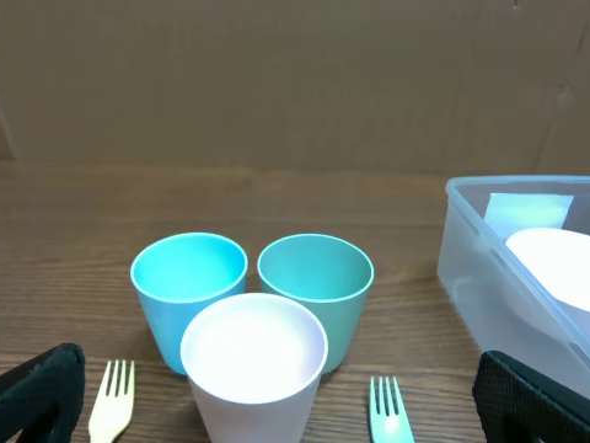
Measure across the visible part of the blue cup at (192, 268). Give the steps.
Real size ≈ 7.7 cm
Opposite edges: (151, 327), (217, 235)
Size in the image = √((217 - 151)² + (327 - 235)²) = 113 px
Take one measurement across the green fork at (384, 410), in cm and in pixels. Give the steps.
Real size ≈ 2.3 cm
Opposite edges: (370, 411), (403, 409)
Size in the image = √((403 - 370)² + (411 - 409)²) = 33 px
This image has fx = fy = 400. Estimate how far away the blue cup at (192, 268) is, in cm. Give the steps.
Distance from the camera = focal length · real size / size in the image = 400 · 7.7 / 113 = 27.3 cm
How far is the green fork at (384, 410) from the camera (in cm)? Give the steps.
Distance from the camera = focal length · real size / size in the image = 400 · 2.3 / 33 = 27.9 cm
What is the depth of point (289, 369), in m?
0.212
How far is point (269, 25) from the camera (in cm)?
51.0
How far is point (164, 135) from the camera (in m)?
0.592
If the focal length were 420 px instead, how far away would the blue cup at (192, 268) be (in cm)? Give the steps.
Distance from the camera = focal length · real size / size in the image = 420 · 7.7 / 113 = 28.6 cm
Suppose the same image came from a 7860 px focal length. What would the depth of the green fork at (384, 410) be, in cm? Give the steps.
Distance from the camera = focal length · real size / size in the image = 7860 · 2.3 / 33 = 547.8 cm
